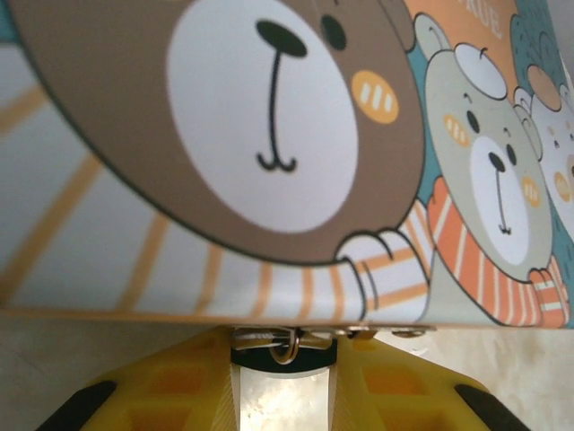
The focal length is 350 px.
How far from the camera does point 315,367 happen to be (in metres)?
0.08

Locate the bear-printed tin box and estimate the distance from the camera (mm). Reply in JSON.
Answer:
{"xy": [269, 135], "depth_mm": 38}

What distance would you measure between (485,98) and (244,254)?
2.44 inches

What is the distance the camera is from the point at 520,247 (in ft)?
0.20

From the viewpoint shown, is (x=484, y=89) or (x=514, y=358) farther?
(x=514, y=358)

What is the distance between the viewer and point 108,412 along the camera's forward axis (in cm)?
5.6

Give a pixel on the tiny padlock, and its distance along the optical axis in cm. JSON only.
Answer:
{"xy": [293, 349], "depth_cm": 7.5}

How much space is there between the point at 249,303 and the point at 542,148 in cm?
8.1

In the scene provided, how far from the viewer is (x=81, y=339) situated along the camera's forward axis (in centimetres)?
8.5

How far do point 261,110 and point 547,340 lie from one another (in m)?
0.28

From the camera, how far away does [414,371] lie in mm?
70

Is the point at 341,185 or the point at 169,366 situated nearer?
the point at 341,185

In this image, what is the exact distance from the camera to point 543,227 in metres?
0.07

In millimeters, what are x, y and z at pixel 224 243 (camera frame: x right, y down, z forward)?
(-5, 2, 33)

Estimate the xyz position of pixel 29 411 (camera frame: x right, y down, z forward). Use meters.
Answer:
(-0.056, 0.043, 0.077)

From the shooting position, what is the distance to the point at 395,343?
14.7 centimetres

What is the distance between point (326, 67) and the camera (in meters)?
0.04

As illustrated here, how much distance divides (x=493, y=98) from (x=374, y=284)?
0.05 metres
